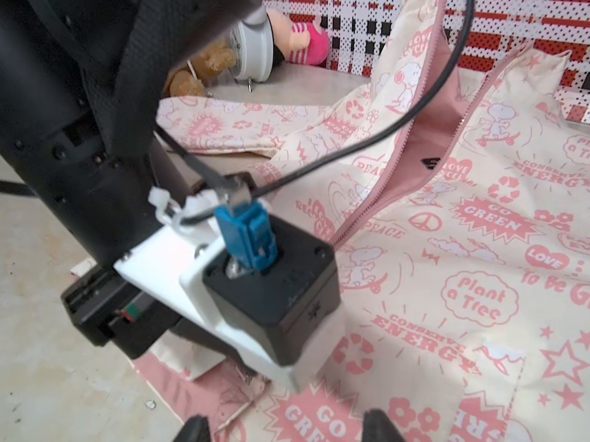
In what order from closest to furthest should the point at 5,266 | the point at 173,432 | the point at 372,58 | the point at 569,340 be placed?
1. the point at 173,432
2. the point at 569,340
3. the point at 5,266
4. the point at 372,58

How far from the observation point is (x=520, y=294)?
0.819ft

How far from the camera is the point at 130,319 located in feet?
0.464

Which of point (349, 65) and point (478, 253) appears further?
point (349, 65)

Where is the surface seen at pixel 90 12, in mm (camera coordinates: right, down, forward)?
(-67, -63, 115)

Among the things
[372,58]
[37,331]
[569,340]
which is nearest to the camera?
[569,340]

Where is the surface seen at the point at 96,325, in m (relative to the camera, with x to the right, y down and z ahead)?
(-0.081, 0.040, 0.137)

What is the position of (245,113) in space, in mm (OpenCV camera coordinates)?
(-81, -159, 569)

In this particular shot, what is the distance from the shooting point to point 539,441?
0.190 meters

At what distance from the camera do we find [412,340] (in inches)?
9.74

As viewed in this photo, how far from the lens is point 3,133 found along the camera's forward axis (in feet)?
0.416

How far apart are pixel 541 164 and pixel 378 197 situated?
0.559ft

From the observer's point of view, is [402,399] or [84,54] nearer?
[84,54]

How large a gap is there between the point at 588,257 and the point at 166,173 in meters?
0.315

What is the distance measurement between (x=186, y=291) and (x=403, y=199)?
0.302 metres

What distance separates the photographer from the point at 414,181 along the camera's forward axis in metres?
0.404

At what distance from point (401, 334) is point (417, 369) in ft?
0.095

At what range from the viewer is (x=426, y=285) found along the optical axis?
0.275m

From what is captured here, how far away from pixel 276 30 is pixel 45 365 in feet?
2.113

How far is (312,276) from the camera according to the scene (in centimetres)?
10.4

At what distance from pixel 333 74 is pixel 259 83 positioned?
5.74 inches

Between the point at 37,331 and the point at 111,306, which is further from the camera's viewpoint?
the point at 37,331

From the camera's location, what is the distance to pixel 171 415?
21.4 cm
